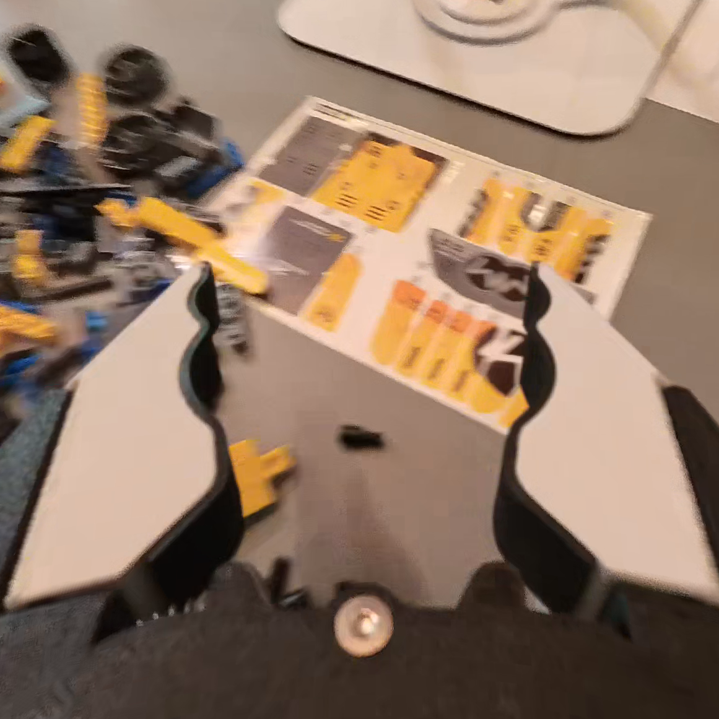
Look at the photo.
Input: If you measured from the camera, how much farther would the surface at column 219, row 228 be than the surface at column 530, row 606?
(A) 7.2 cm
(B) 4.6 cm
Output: A
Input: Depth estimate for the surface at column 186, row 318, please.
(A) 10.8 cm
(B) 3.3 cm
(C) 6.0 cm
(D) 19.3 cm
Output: A
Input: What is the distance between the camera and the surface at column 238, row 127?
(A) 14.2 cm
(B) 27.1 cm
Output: B
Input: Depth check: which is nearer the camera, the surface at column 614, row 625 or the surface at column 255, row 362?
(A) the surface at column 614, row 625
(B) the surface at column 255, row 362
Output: A
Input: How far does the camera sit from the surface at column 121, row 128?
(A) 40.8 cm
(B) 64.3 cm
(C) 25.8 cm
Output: C
